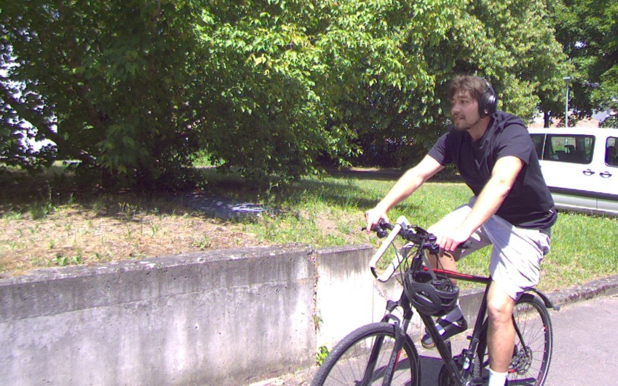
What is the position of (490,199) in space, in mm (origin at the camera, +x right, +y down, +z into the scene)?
(1045, 31, 2914)

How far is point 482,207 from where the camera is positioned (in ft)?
9.41

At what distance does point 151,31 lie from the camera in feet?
16.6

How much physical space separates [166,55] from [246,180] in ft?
9.35

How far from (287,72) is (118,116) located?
2179 mm

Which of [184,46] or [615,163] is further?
[615,163]

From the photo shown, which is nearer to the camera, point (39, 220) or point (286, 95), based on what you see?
point (39, 220)

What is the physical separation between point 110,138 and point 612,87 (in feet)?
81.4

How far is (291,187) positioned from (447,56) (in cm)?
1198

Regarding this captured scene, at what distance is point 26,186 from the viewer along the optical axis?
20.9 ft

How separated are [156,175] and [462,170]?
4.96 m

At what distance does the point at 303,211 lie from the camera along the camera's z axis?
18.1ft

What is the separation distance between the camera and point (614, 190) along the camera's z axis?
978cm

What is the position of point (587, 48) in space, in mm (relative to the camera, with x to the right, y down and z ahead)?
(14364, -7166, 25638)

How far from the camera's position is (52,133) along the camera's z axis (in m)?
6.31

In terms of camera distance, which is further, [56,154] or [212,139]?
[56,154]

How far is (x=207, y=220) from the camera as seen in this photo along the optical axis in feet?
14.9

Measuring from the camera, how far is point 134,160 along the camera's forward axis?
6.26 meters

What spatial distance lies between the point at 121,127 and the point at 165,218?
3.70 feet

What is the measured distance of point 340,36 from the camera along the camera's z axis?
5.70 m

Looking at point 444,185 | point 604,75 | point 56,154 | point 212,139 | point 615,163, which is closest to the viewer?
point 444,185

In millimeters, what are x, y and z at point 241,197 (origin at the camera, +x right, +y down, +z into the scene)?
(-807, 52, 5938)

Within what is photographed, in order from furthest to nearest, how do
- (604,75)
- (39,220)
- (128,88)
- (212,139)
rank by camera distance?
1. (604,75)
2. (212,139)
3. (128,88)
4. (39,220)
